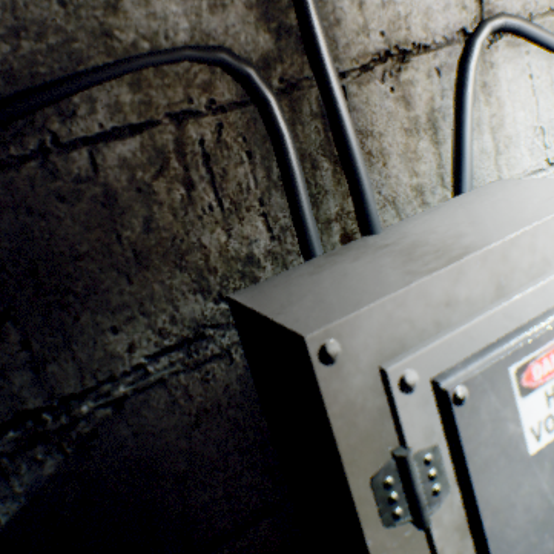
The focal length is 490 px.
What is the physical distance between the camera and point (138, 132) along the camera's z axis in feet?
2.24

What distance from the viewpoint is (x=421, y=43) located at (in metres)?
0.88

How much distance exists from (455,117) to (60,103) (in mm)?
712

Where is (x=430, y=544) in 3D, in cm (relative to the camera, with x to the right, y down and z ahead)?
(18, 31, 66)

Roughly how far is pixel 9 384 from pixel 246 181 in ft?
1.48

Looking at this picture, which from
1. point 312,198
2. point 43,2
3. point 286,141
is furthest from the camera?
point 312,198

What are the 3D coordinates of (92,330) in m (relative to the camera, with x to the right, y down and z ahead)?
(-0.27, 0.08, 0.72)

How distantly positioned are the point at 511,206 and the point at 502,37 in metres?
0.43

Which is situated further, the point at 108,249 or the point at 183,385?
the point at 183,385

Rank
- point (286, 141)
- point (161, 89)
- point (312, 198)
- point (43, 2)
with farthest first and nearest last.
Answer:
point (312, 198) → point (286, 141) → point (161, 89) → point (43, 2)

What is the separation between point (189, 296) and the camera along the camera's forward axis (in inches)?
30.5

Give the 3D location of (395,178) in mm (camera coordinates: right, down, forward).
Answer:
(218, -187, 916)

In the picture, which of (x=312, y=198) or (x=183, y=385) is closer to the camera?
(x=183, y=385)

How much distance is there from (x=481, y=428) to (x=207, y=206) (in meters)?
0.47

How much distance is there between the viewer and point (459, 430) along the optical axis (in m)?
0.62

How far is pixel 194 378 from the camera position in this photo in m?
0.80

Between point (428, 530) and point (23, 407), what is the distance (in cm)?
55

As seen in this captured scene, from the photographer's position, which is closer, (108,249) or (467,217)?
(108,249)

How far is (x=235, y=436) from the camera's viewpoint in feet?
2.78

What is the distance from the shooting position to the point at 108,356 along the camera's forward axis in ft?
2.41

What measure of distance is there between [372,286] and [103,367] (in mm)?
407

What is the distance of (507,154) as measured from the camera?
1.03m

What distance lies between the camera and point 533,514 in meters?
0.70
